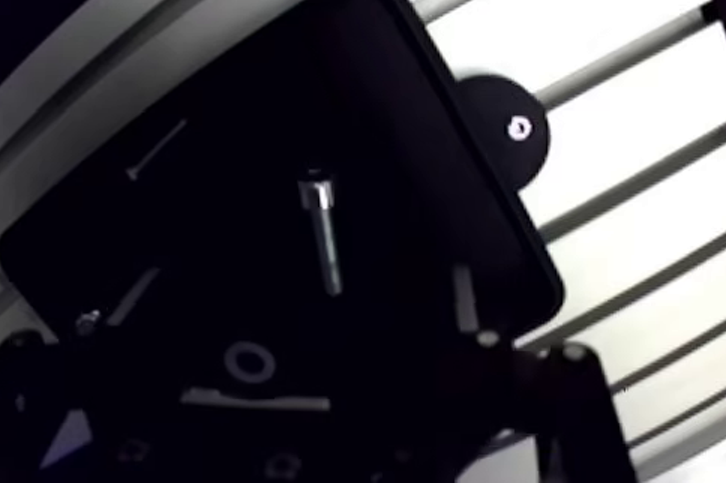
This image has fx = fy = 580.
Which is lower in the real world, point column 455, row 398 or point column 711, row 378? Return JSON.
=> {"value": "point column 711, row 378"}
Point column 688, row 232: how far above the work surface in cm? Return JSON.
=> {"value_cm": 0.0}
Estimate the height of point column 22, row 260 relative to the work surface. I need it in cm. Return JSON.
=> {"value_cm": 1.5}
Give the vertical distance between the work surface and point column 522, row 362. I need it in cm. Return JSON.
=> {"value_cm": 10.3}
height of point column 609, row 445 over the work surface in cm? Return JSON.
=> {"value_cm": 13.6}
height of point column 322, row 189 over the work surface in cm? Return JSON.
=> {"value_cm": 1.7}
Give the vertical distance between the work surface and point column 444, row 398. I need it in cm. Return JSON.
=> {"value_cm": 12.1}
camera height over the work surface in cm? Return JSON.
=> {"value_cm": 20.1}
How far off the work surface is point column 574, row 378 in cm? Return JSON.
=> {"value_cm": 11.4}
